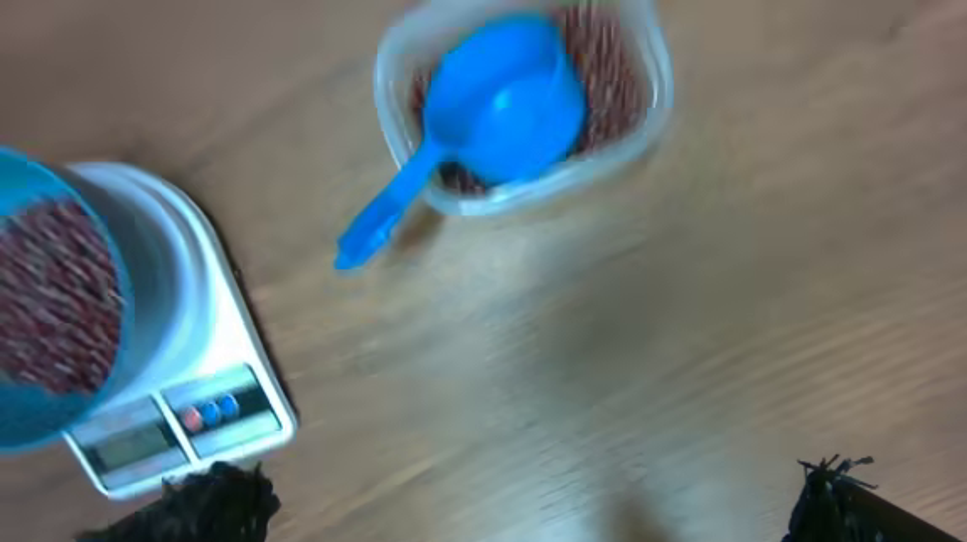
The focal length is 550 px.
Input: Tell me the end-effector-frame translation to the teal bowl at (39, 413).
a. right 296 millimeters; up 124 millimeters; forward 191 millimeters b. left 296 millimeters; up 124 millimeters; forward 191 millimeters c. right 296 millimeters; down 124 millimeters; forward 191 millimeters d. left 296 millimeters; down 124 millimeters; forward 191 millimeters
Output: d
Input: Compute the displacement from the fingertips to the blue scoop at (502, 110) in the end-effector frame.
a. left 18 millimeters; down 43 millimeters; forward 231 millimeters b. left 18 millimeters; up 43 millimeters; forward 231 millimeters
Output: b
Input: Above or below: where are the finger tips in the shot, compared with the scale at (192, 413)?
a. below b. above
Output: a
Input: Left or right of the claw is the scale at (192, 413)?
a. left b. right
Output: a
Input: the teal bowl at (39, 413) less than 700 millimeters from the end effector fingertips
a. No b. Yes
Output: b
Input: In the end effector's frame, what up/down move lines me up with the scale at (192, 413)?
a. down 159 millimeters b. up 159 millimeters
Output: a
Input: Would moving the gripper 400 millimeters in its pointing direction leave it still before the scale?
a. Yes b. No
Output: b
